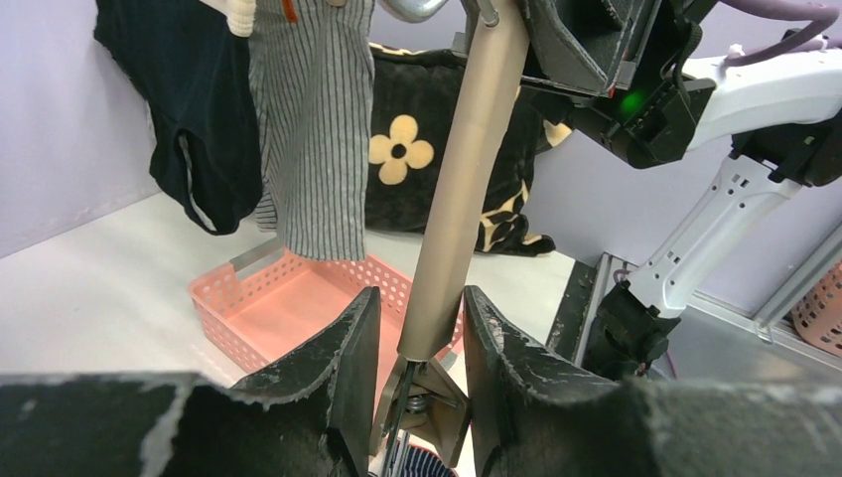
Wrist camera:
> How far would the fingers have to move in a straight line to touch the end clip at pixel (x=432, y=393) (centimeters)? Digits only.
3.5
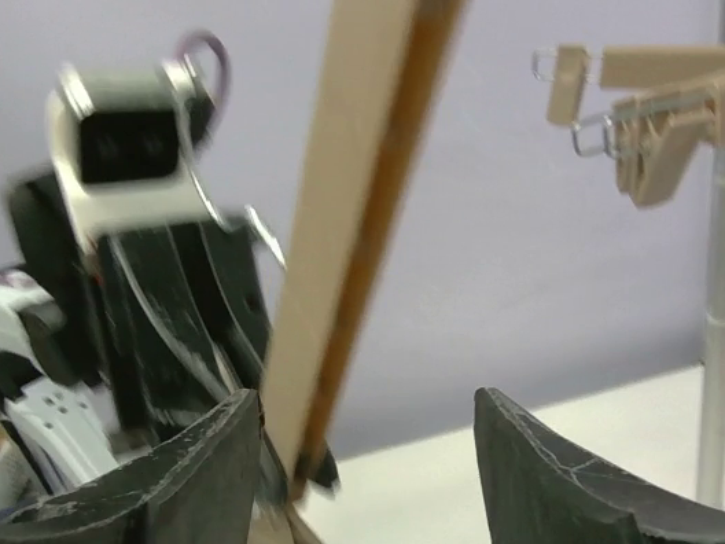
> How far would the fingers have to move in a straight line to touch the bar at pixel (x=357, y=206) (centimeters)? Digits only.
4.7
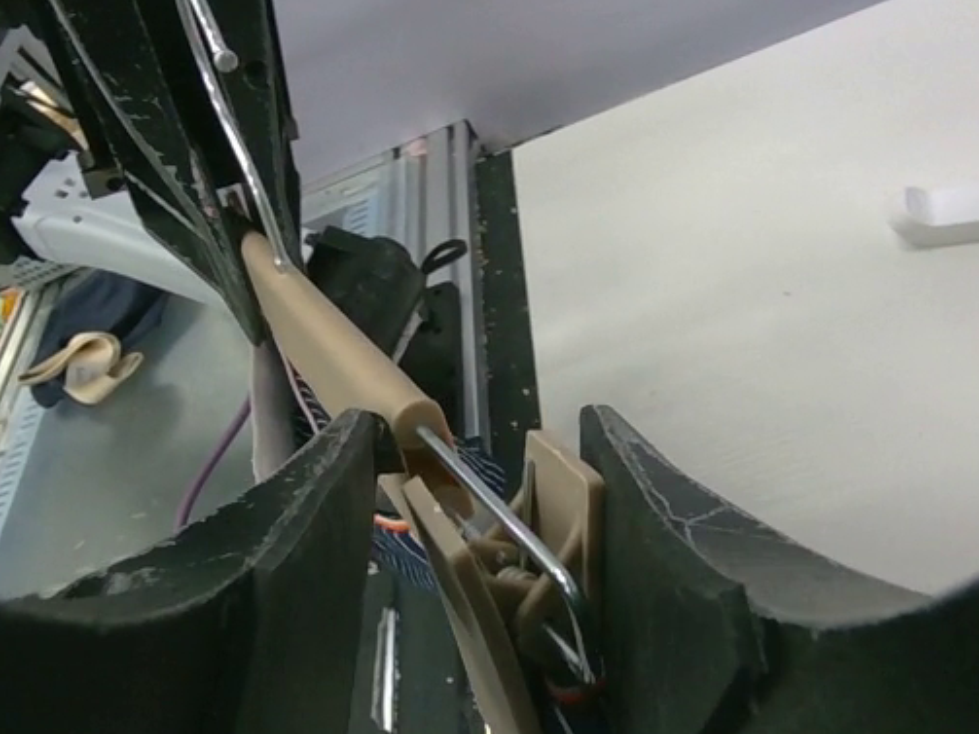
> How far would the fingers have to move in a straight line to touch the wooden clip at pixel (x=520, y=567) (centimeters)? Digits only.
2.6
